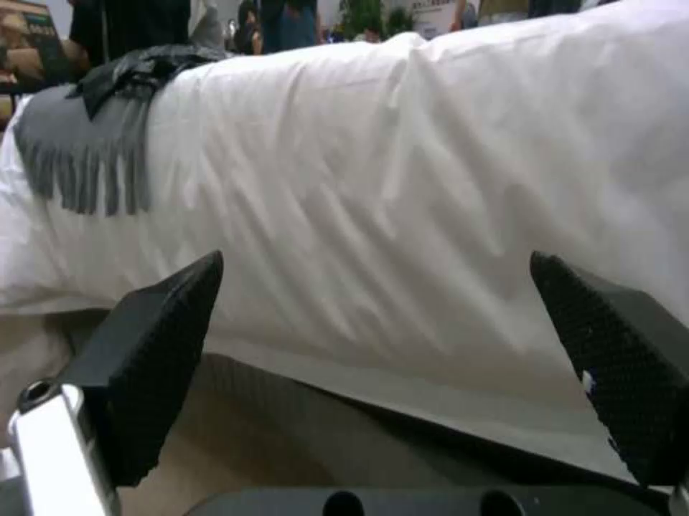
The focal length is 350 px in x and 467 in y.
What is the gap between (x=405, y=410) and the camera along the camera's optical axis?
1.336 ft

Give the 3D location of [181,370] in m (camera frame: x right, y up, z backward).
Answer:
(-0.045, -0.023, -0.095)

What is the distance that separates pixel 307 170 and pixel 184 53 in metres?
0.281

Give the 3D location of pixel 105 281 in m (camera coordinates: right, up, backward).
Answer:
(-0.434, -0.034, -0.629)

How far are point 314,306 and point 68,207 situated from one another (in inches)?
20.85

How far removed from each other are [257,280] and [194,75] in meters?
0.231

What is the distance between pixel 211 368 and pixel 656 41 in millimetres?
836

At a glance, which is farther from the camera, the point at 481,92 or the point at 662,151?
the point at 481,92

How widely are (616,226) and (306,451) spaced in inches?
23.17

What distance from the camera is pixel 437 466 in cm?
46.4

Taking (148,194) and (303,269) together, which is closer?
(303,269)

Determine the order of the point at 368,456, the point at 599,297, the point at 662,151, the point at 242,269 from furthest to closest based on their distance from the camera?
1. the point at 368,456
2. the point at 242,269
3. the point at 662,151
4. the point at 599,297

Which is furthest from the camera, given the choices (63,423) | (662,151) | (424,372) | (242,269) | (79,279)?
(79,279)

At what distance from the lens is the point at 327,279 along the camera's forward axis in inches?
15.75

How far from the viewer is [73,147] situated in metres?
0.601

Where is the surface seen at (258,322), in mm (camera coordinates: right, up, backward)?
(-118, -66, -471)

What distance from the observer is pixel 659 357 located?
0.073 metres

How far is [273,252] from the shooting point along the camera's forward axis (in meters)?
0.428

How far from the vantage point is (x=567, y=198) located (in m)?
0.271

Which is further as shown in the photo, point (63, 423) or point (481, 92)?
point (481, 92)

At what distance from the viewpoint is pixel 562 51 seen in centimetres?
27.3

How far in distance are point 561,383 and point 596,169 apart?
138 millimetres

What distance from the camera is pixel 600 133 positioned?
0.259 m
